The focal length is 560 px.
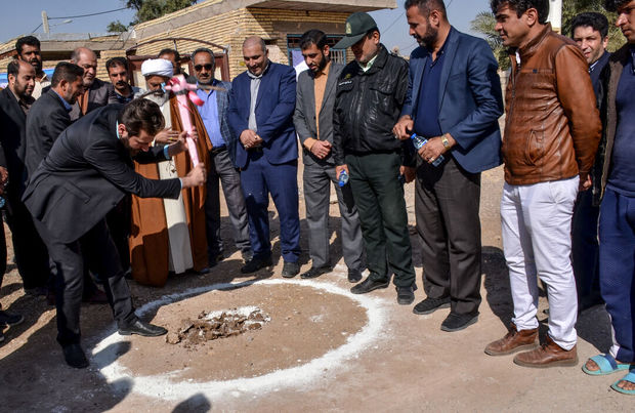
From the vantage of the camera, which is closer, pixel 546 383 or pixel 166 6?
pixel 546 383

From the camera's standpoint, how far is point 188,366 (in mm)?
3904

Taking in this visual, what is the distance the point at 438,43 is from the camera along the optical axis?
13.4 feet

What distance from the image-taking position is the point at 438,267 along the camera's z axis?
458 cm

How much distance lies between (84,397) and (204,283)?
220cm

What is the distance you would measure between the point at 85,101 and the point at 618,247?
4938mm

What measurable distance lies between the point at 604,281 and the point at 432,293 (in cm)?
149

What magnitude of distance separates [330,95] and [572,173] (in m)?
2.53

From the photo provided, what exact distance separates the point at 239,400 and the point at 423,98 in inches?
98.3

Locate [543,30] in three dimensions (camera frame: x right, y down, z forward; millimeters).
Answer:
(1323, -1032, 3264)

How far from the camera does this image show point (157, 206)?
555cm

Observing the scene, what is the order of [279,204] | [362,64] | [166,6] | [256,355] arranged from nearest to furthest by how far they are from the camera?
1. [256,355]
2. [362,64]
3. [279,204]
4. [166,6]

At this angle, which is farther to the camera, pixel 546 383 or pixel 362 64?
pixel 362 64

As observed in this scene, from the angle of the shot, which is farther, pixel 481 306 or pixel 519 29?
pixel 481 306

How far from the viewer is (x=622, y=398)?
10.2ft

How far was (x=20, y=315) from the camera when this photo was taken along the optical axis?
16.2 ft

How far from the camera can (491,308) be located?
14.9 ft

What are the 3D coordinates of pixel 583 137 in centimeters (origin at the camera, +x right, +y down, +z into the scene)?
(153, -39, 320)

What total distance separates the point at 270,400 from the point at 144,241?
2.71 metres

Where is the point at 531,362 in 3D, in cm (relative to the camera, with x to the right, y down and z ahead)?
(134, 98, 351)

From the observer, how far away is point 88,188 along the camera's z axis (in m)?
3.96

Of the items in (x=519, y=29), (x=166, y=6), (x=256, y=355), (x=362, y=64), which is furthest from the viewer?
(x=166, y=6)

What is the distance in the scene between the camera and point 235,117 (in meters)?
5.76
